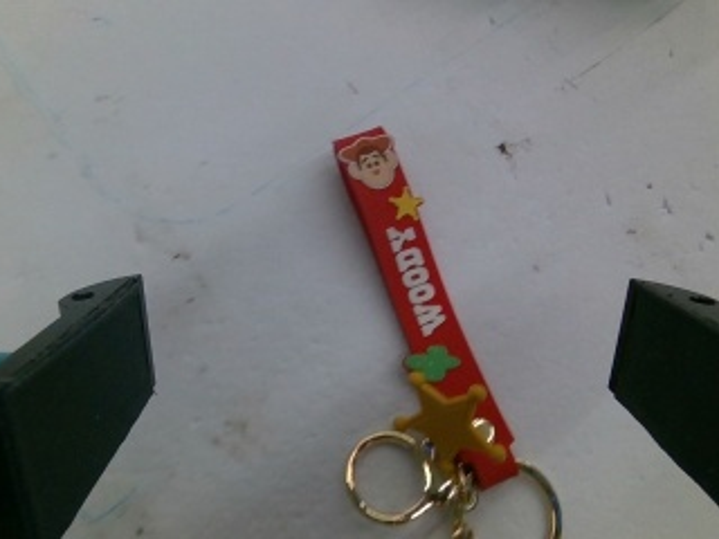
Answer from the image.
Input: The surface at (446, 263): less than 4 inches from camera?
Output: No.
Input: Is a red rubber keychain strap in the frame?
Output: Yes.
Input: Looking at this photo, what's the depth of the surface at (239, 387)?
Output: The surface at (239, 387) sits about 5.4 inches away.
